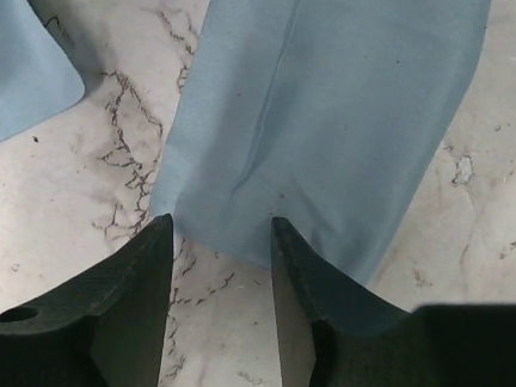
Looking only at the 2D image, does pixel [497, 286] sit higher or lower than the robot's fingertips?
lower
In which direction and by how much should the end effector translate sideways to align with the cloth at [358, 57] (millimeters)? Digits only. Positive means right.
41
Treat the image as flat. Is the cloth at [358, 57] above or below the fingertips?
above
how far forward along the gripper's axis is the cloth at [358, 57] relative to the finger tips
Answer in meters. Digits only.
0.031
